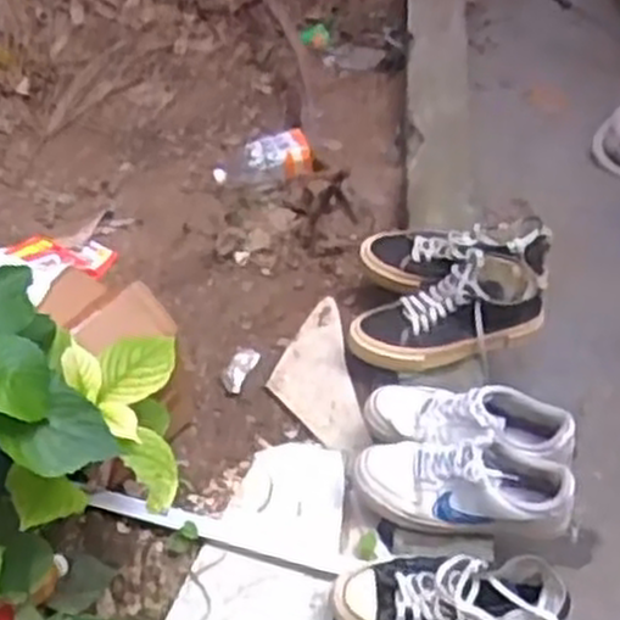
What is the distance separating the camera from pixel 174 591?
122.2 cm

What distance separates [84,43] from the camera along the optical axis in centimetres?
185.4

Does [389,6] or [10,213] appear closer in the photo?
[10,213]

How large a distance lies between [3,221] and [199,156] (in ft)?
1.213

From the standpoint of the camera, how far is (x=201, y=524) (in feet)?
4.120

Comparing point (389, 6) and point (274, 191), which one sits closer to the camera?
point (274, 191)

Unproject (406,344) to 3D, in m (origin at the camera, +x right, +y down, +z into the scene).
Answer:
(0.134, 0.048, 1.367)

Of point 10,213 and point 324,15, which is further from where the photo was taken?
point 324,15

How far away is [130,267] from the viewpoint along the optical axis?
1.593m

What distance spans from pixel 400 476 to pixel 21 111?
3.496ft

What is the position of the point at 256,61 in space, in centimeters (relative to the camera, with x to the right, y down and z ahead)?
(-10.9, -49.4, 189.5)

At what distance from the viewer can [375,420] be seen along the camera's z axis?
1.278 m

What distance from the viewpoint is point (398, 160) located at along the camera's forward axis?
1.727 m

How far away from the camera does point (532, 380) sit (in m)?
1.591

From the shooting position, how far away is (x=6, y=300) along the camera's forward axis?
960 millimetres

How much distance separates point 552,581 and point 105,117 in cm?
118.3

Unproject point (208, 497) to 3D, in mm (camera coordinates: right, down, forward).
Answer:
(-143, 261, 1326)

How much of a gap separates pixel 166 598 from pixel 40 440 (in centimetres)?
40.2

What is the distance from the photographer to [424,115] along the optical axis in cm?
170.7

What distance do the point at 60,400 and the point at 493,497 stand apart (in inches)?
20.83

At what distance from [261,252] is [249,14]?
625 millimetres
